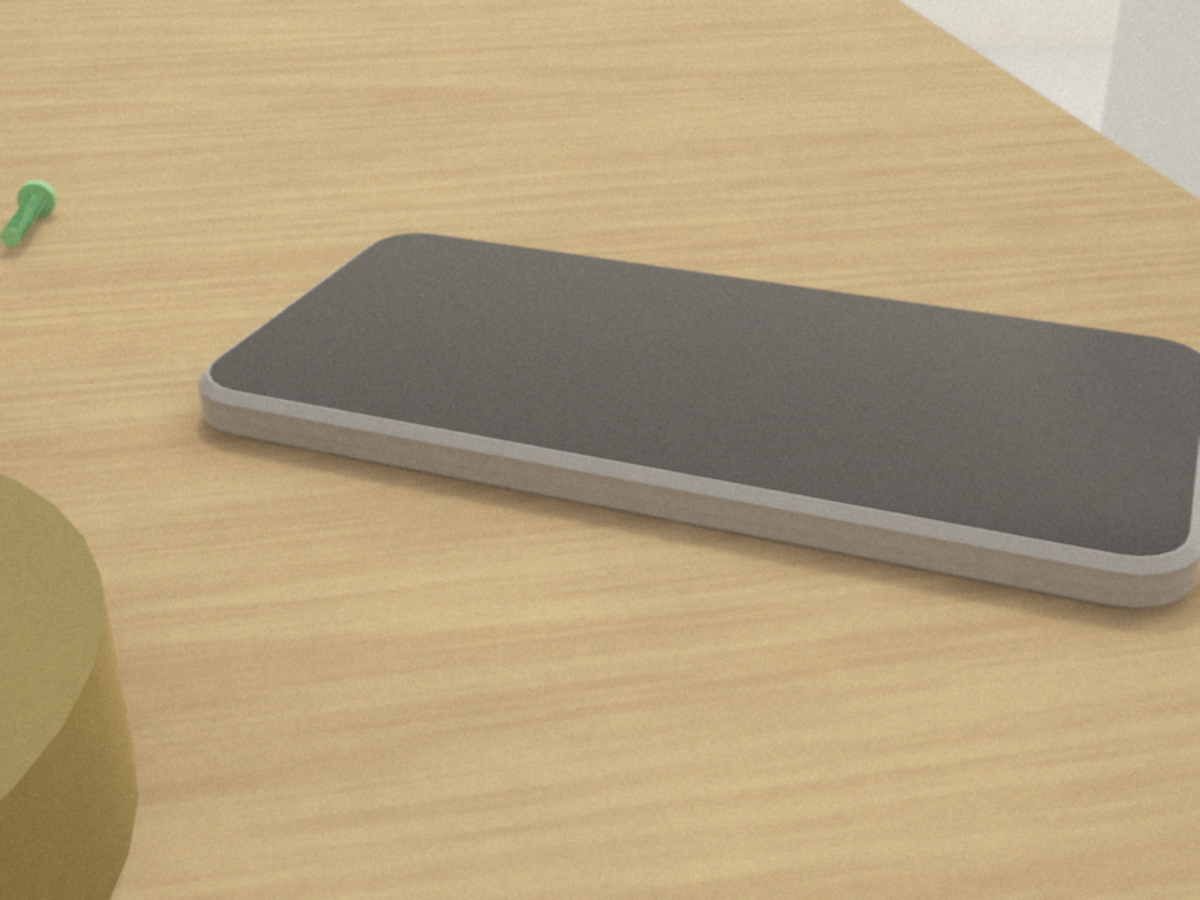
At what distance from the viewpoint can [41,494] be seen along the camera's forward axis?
9.05 inches

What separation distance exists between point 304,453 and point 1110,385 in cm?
12.4

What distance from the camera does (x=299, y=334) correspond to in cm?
25.8

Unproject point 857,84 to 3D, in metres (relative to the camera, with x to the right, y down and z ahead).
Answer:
(0.067, -0.095, 0.411)

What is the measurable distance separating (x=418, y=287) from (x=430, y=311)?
0.035 ft

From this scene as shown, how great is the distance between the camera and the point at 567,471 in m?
0.223

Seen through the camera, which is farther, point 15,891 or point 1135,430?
point 1135,430

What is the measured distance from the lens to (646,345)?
10.01 inches

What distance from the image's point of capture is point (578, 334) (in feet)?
0.846

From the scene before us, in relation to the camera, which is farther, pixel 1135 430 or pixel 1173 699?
pixel 1135 430

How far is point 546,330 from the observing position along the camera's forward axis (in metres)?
0.259

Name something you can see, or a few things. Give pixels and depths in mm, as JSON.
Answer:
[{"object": "bolt", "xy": [30, 209], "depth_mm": 318}]

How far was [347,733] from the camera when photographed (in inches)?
7.18

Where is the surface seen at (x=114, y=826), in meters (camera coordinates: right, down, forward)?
(-0.050, 0.038, 0.161)

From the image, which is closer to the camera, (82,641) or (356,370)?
(82,641)

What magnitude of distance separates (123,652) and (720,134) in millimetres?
223

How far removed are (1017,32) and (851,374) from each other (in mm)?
2940

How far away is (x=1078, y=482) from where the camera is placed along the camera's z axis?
21.6 cm
